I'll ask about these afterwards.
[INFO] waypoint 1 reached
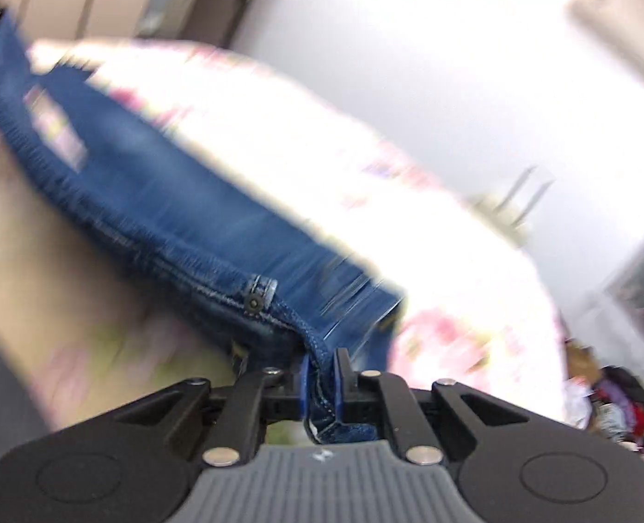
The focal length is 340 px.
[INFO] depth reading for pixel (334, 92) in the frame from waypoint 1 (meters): 2.19
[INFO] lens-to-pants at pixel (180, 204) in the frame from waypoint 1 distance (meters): 0.45
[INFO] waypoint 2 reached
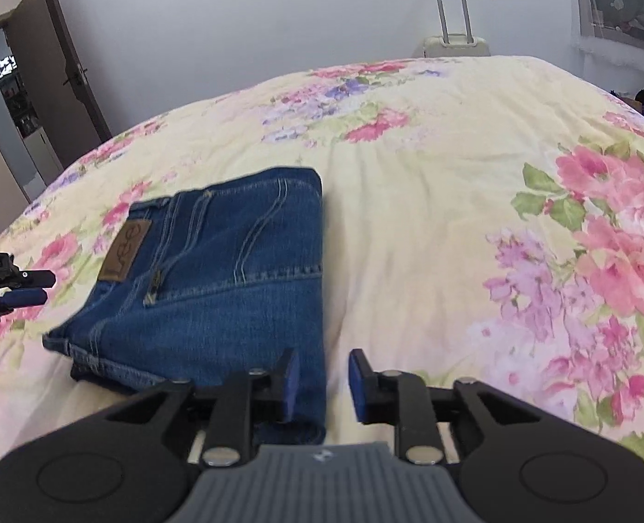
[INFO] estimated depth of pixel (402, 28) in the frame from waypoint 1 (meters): 1.83
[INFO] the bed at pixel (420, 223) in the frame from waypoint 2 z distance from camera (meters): 0.29
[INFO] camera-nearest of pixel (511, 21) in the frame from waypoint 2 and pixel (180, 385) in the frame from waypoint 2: pixel (180, 385) in the frame from waypoint 2
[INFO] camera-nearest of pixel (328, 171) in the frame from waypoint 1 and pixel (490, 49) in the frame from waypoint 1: pixel (328, 171) in the frame from waypoint 1
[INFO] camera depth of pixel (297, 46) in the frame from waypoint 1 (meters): 2.19
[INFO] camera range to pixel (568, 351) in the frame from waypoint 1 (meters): 1.63
